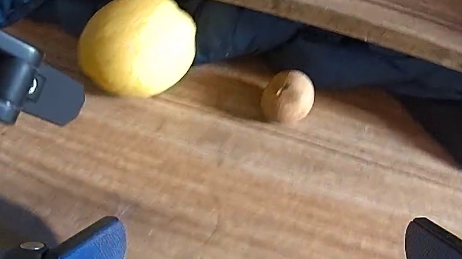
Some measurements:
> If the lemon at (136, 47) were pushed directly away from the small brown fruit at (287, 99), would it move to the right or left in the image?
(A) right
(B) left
B
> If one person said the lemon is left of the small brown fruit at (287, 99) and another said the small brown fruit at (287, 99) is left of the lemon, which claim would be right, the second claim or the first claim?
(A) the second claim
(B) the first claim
B
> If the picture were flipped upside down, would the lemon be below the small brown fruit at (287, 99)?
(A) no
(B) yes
B
